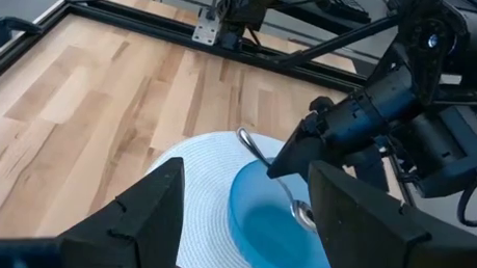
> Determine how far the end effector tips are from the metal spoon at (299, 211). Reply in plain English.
The metal spoon at (299, 211) is 14.2 inches away.
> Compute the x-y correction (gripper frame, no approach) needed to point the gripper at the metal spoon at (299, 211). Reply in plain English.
Move the gripper 3.7 inches to the right and 8.4 inches down.
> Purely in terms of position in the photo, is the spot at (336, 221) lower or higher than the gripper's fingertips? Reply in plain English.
In the photo, the spot at (336, 221) appears lower than the gripper's fingertips.
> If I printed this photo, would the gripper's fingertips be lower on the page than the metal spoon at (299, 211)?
No.
